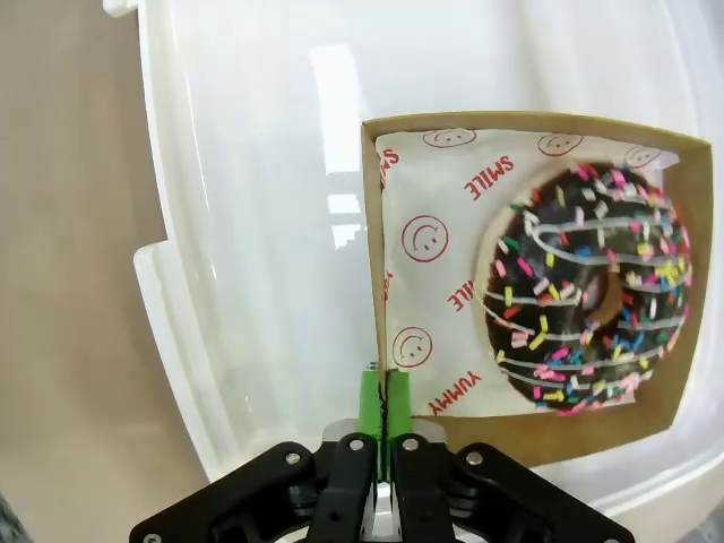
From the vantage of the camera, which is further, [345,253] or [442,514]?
[345,253]

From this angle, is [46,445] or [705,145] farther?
[46,445]

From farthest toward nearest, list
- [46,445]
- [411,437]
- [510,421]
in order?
[46,445], [510,421], [411,437]

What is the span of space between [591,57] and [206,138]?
16.0 cm

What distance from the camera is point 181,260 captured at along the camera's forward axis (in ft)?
0.456

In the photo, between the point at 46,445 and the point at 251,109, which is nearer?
the point at 251,109

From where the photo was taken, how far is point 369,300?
158 mm

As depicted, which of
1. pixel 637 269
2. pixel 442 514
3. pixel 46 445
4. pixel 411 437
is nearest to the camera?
pixel 442 514

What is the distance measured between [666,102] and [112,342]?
0.287 metres

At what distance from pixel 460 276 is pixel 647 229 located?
0.075 metres

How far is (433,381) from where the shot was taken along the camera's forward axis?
15.9cm

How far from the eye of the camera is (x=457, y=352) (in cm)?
15.8

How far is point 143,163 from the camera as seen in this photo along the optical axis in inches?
6.08

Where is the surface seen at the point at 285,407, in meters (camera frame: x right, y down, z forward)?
(-0.034, 0.055, 0.170)

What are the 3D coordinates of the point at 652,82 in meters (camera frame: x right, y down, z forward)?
(0.129, -0.089, 0.134)

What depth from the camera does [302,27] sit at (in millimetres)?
135

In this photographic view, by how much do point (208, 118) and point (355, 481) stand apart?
0.445ft

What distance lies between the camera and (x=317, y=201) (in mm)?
151

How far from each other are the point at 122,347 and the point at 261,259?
91mm

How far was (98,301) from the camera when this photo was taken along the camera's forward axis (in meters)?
0.170

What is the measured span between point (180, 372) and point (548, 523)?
0.134m

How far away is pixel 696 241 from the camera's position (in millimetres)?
131

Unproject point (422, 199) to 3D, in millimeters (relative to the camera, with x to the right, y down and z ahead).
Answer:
(21, -28, 140)
